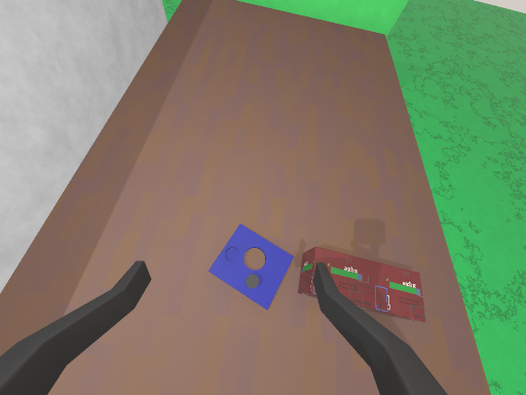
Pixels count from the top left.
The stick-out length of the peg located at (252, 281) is 1.5 cm.
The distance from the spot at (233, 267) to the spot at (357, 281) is 20.8 cm.
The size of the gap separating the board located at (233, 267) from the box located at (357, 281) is 1.9 cm.
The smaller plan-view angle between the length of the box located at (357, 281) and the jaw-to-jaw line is 12 deg.
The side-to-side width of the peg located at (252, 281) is 2.2 cm.
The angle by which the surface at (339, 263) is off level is 0 deg.
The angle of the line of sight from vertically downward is 26 deg.
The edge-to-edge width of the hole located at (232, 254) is 2.7 cm.
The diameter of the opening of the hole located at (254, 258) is 4.2 cm.
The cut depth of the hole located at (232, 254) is 0.7 cm.
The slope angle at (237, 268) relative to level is 0 deg.
